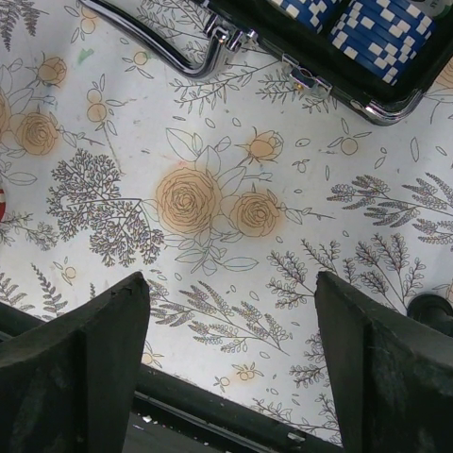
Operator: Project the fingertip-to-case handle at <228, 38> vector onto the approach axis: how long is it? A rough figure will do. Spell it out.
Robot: Twelve centimetres.
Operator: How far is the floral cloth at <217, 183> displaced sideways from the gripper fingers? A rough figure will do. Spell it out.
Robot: Left: one centimetre.
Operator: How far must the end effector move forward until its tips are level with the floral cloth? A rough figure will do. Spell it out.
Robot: Nine centimetres.
